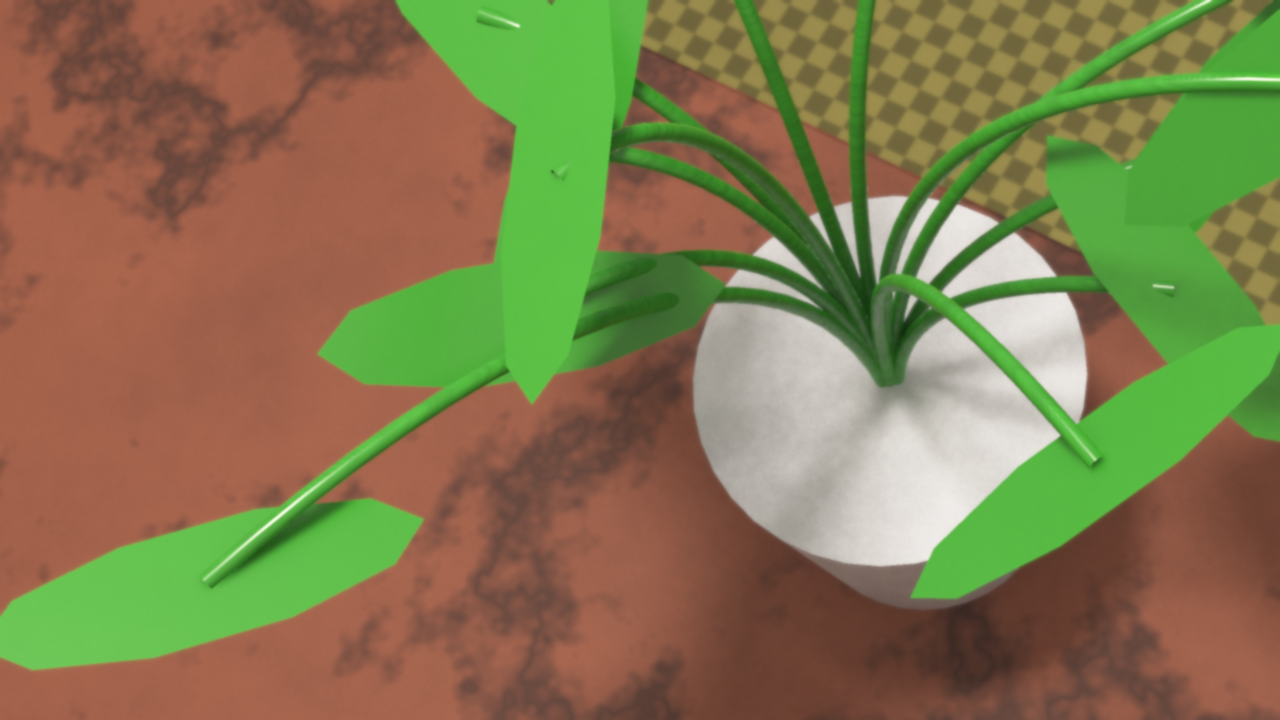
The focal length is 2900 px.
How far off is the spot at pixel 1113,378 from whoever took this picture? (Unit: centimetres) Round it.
86
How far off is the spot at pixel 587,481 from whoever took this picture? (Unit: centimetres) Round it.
88
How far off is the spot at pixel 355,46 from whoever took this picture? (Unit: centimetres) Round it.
95
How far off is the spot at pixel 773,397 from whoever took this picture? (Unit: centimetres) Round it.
77
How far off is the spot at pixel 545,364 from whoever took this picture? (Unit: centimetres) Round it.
55
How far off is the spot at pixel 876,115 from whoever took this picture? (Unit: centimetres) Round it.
165
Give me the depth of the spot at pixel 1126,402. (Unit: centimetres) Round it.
58
